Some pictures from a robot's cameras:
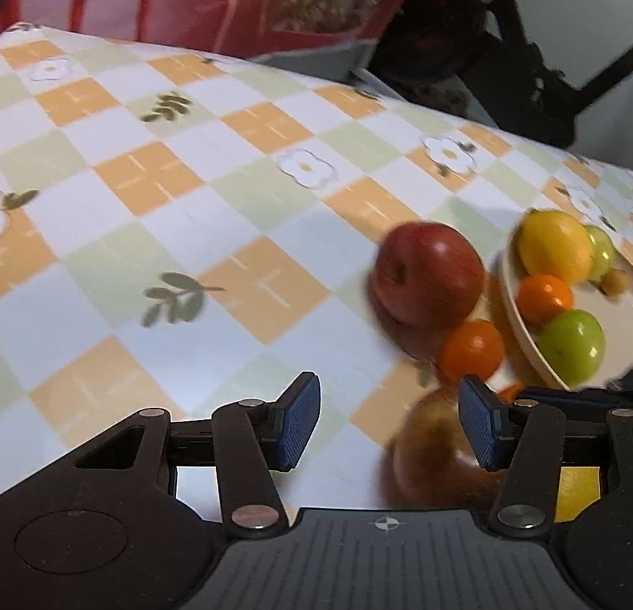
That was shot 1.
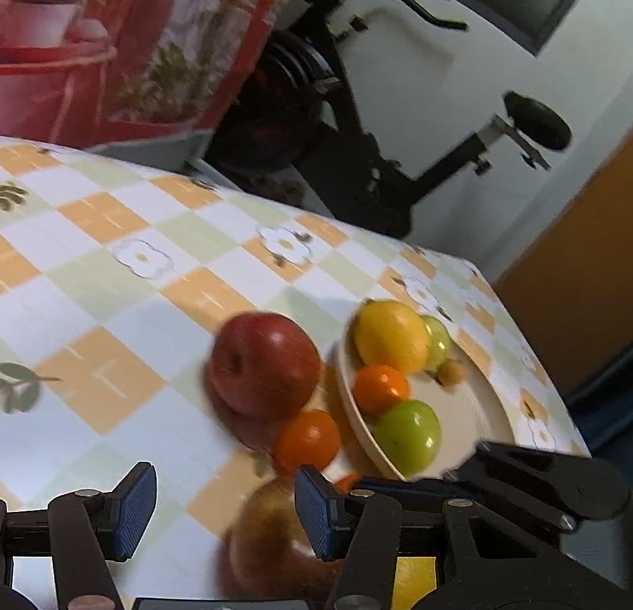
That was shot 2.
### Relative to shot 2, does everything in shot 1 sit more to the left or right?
right

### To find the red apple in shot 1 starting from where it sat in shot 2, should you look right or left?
right

